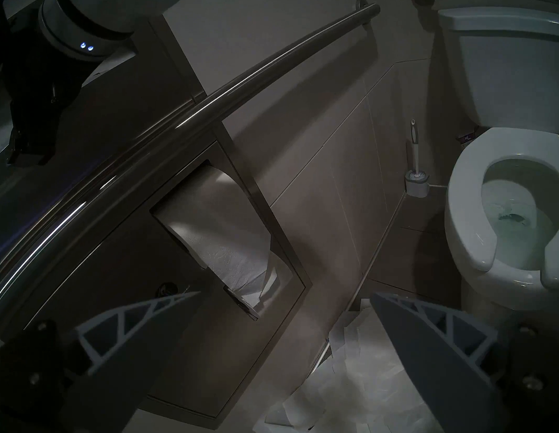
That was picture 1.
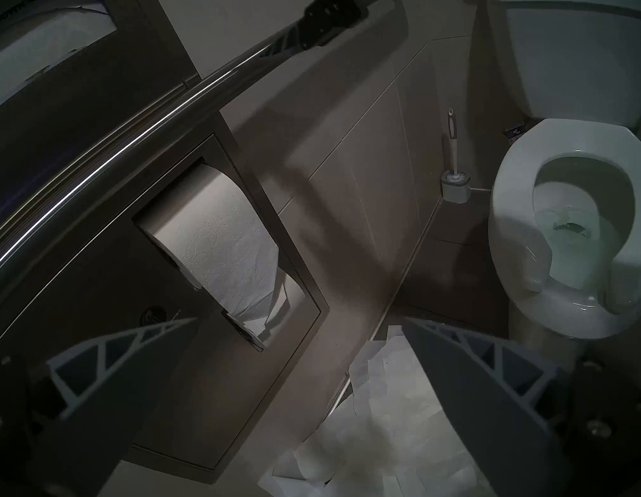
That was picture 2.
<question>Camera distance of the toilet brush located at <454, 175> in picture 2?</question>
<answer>Somewhere near 48.3 in.</answer>
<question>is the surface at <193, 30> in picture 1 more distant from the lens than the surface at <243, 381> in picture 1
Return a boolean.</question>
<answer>False</answer>
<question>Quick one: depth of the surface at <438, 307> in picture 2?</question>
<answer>The surface at <438, 307> in picture 2 sits about 39.2 in away.</answer>
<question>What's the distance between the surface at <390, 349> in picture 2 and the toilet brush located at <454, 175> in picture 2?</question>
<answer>About 29.6 in.</answer>
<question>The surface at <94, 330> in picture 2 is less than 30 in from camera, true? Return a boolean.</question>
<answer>True</answer>
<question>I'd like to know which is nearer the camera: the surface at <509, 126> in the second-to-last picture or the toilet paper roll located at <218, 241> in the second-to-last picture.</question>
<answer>The toilet paper roll located at <218, 241> in the second-to-last picture.</answer>
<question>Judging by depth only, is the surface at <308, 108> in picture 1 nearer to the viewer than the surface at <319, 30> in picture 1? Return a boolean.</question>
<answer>False</answer>
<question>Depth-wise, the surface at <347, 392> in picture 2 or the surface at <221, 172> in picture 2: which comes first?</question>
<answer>Going with the surface at <221, 172> in picture 2.</answer>
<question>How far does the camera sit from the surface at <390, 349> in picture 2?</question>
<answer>Estimated at 35.5 in.</answer>
